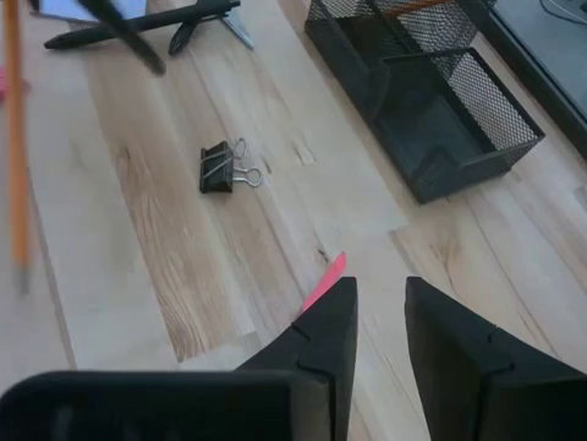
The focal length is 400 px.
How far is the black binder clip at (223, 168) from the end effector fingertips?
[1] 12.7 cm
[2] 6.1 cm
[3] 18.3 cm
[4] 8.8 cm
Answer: [3]
